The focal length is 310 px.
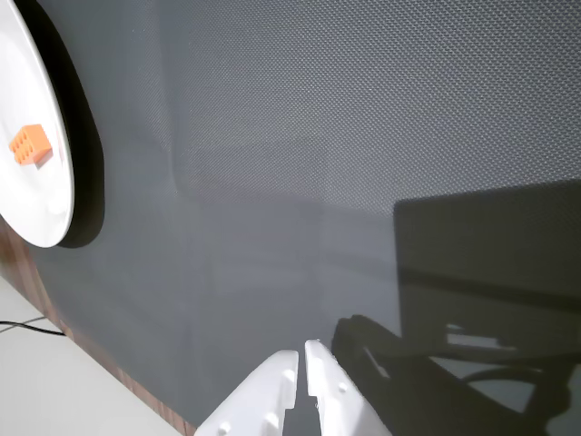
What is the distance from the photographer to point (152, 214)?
0.616 ft

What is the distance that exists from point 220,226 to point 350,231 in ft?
0.222

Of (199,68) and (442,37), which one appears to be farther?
(199,68)

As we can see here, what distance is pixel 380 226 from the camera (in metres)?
0.107

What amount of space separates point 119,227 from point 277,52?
0.522 feet

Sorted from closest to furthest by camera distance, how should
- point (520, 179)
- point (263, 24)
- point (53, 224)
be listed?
point (520, 179) → point (263, 24) → point (53, 224)

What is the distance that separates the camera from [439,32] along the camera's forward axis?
0.269ft

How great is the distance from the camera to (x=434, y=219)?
0.318ft

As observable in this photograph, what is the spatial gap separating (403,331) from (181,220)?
121mm

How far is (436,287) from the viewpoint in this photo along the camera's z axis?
0.103 m

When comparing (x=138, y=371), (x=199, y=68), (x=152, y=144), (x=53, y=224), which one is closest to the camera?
(x=199, y=68)

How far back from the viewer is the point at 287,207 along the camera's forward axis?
0.128 m

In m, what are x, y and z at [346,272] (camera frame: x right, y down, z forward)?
(0.031, 0.013, 0.121)

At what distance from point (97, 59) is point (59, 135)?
0.047 m

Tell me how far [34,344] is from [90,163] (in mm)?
278

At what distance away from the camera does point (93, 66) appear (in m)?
0.176

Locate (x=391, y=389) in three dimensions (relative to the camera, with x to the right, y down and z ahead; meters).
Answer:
(0.050, 0.060, 0.125)

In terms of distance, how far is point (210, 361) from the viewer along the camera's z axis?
20.1cm

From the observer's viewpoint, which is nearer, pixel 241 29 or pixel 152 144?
pixel 241 29

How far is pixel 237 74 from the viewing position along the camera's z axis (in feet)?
0.402

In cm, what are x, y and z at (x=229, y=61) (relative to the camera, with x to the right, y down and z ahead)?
(-1.4, -6.9, 12.3)

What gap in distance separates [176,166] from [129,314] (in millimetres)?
147

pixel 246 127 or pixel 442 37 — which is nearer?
pixel 442 37
